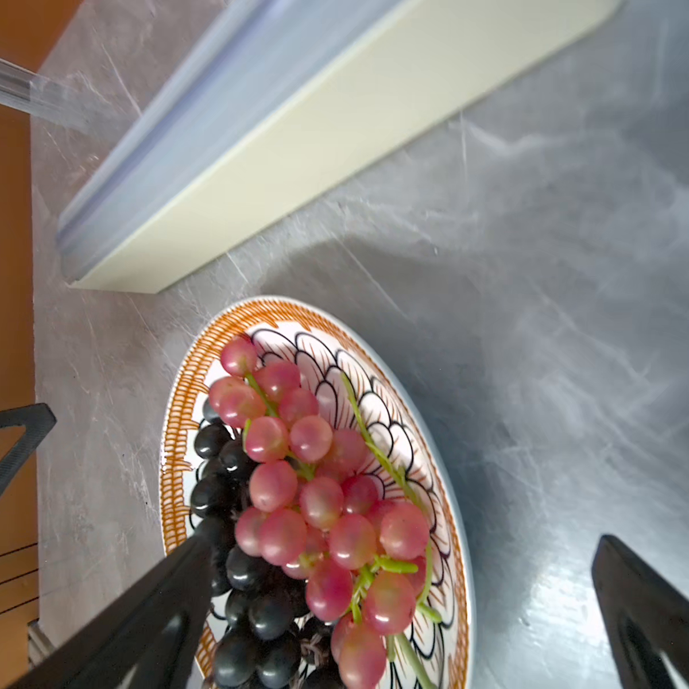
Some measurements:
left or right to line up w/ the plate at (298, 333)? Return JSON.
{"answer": "left"}
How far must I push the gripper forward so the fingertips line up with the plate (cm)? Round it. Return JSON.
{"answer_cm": 11}
